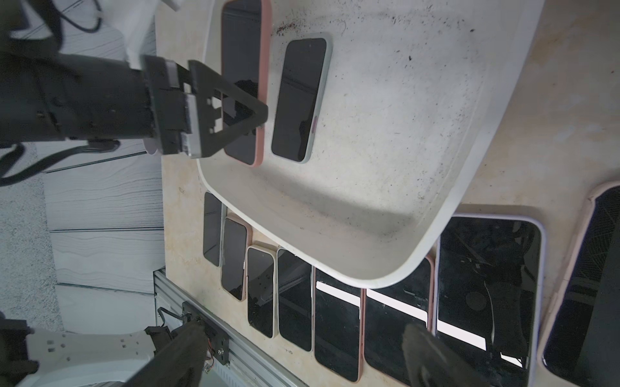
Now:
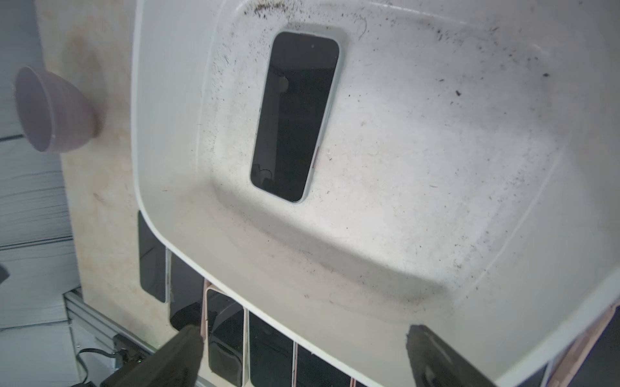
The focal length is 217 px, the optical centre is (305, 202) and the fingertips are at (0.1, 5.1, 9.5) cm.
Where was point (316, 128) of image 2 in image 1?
[313, 102]
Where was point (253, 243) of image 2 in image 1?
[273, 198]
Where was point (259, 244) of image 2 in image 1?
[277, 199]
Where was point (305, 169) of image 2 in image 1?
[306, 134]
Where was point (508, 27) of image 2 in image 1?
[439, 2]
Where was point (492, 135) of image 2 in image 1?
[437, 84]
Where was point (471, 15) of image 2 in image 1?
[412, 1]
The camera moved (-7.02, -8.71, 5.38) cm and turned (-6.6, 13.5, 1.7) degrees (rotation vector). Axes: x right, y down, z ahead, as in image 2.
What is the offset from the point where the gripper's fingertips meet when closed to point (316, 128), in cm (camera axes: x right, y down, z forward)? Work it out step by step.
Match in image 1: (313, 102)
Lens distortion: small
Corrected for the turn = (313, 102) rotated by (6.6, -13.5, -1.7) degrees = (256, 68)
Shift in x = 256 - 316 = -60 px
Pixels from centre = 256 - 305 = -49 px
Depth = (focal length * move right - pixels from centre * move ahead) / shift = (217 * (-7.02) - (-49) * 5.38) / (-60) = (-1523.34 - (-263.62)) / (-60) = -1259.72 / (-60) = 21.0 cm
Right of the camera ~ 1.1 cm
Down from the camera ~ -6.6 cm
From the fingertips = (right, down, depth) - fingertips = (1.1, -6.6, 21.0) - (0.1, 5.1, 9.5) = (1.0, -11.7, 11.5) cm
Between the fingers? no
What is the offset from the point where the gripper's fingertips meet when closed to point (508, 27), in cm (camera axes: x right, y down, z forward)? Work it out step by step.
Match in image 1: (439, 2)
Lens distortion: small
Corrected for the turn = (439, 2) rotated by (6.6, -13.5, -1.7) degrees = (381, -26)
Shift in x = 381 - 508 = -127 px
Pixels from centre = 381 - 305 = 76 px
Depth = (focal length * move right - pixels from centre * move ahead) / shift = (217 * (-7.02) - 76 * 5.38) / (-127) = (-1523.34 - 408.88) / (-127) = -1932.22 / (-127) = 15.2 cm
Right of the camera ~ 14.2 cm
Down from the camera ~ -11.5 cm
From the fingertips = (right, down, depth) - fingertips = (14.2, -11.5, 15.2) - (0.1, 5.1, 9.5) = (14.1, -16.6, 5.7) cm
Between the fingers? no
